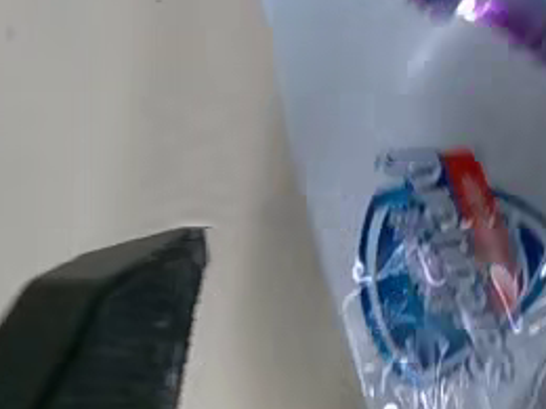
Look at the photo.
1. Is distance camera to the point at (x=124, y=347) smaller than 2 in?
no
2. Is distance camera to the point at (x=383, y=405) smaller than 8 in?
yes
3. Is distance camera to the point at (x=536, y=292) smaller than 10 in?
yes
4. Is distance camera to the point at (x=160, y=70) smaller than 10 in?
yes
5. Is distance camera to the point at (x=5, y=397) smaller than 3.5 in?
yes
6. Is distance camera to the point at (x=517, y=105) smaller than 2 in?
no
